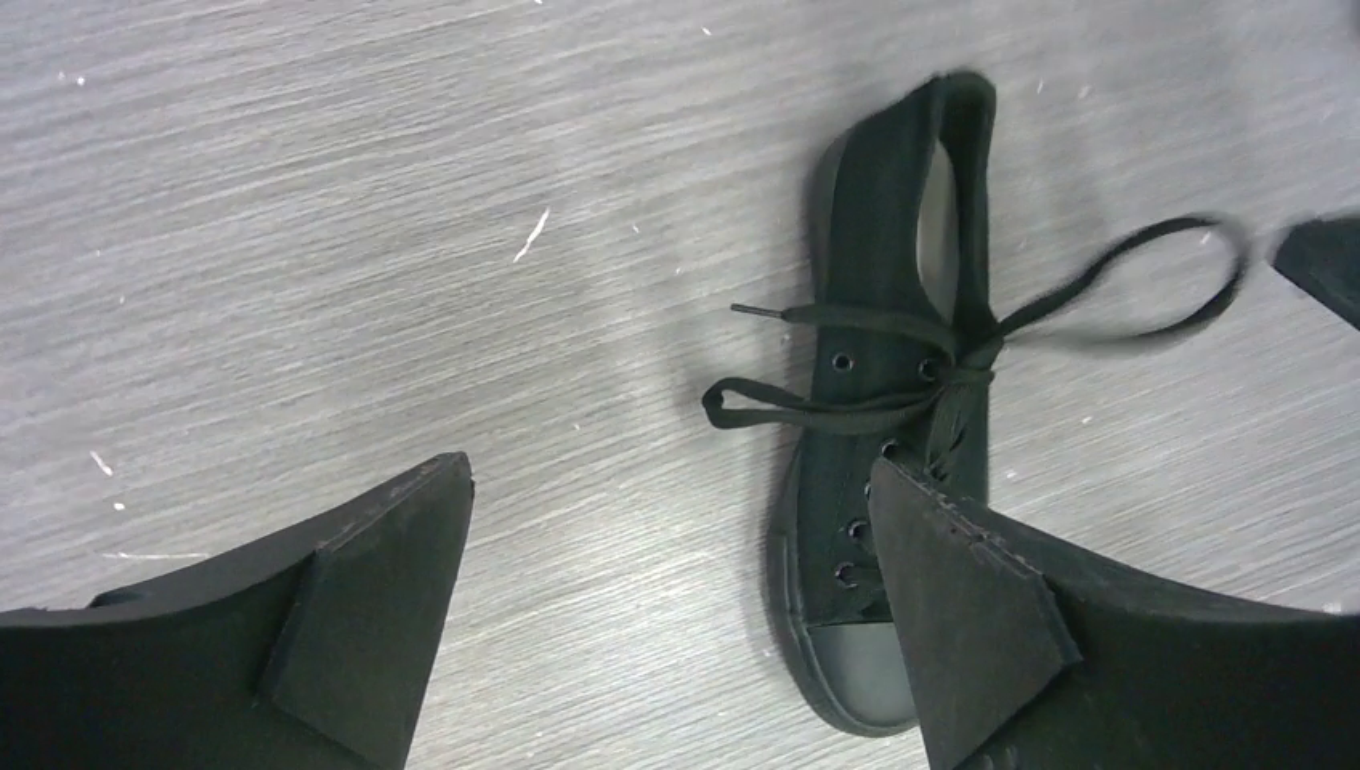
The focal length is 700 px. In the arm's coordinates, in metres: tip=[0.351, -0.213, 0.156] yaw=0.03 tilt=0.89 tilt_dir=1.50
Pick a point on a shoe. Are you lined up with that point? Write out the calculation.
Shoe: pixel (913, 336)
Spot straight below the gripper: (630, 435)
Error right in the image ≈ 0.096 m
Error up in the image ≈ 0.037 m
Image right, in the arm's axes = (cos(yaw), sin(yaw)) = (cos(0.03), sin(0.03)) = (1.000, 0.030)
Image up, in the arm's axes = (-sin(yaw), cos(yaw)) = (-0.030, 1.000)
Move = error right × image right + error up × image up = 0.096 × (1.000, 0.030) + 0.037 × (-0.030, 1.000) = (0.095, 0.040) m
Target = tip + move = (0.351, -0.213) + (0.095, 0.040) = (0.446, -0.173) m
Length of the move = √(0.095² + 0.040²) = 0.103 m
Lined up (within 0.02 m)? 0.103 ≥ 0.02, so no
